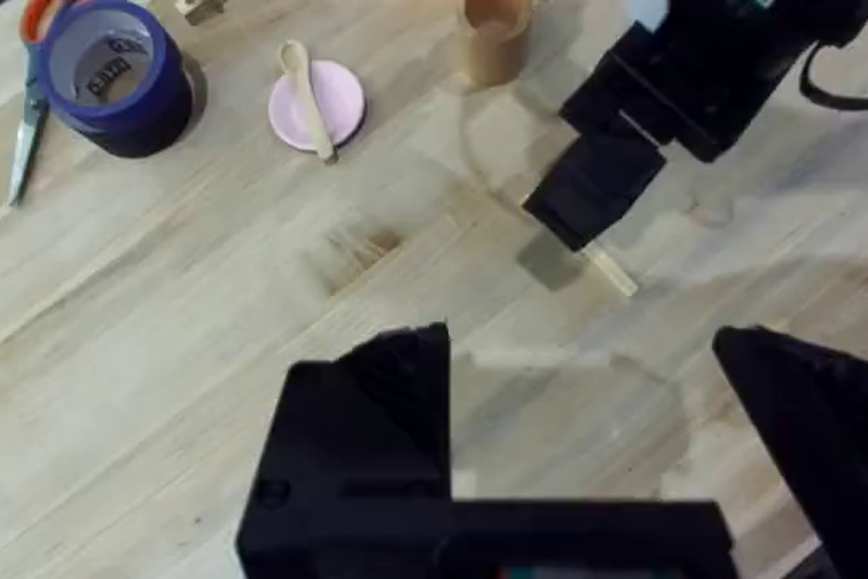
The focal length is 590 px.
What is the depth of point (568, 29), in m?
0.493
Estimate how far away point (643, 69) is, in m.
0.244
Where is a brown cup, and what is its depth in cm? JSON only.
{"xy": [494, 37], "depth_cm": 43.1}
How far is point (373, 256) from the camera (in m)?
0.466
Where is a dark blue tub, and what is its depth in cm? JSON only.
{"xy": [110, 73], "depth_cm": 49.7}
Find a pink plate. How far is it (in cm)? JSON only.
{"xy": [325, 102], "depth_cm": 48.7}
